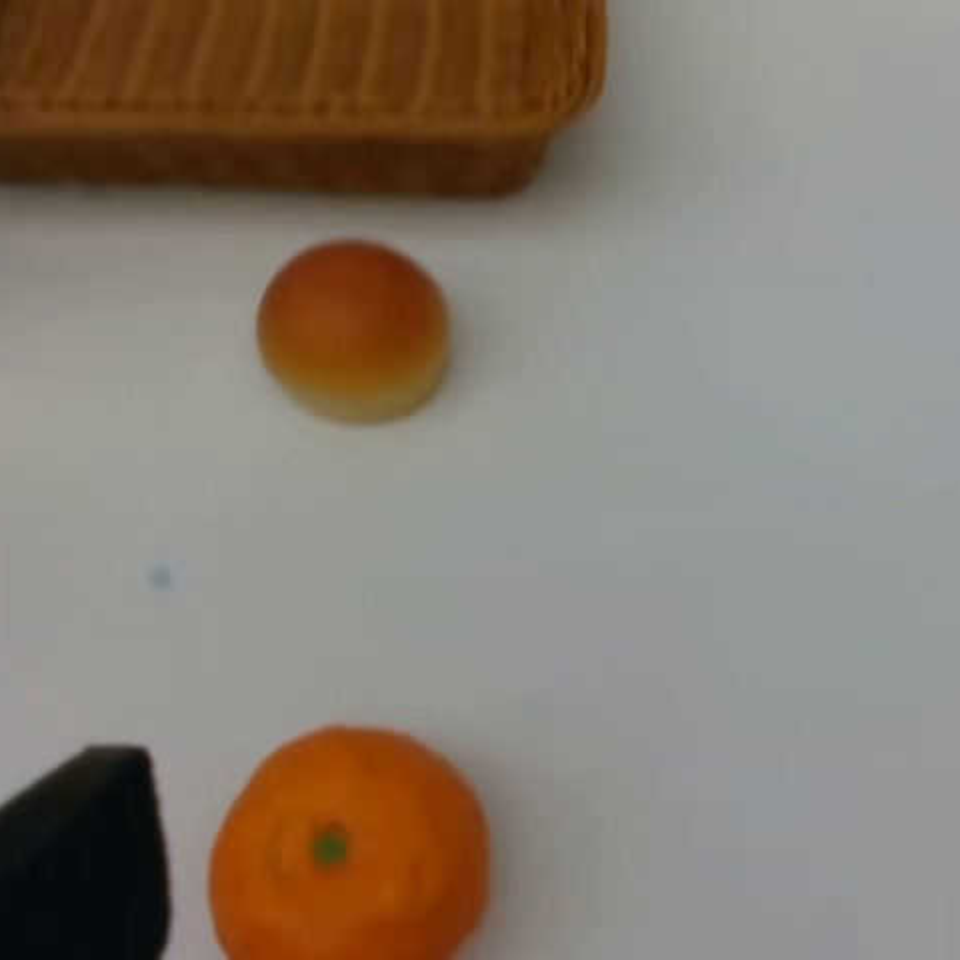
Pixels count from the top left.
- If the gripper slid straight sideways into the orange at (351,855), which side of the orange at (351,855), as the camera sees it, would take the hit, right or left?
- Right.
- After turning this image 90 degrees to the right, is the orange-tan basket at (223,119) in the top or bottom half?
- Top.
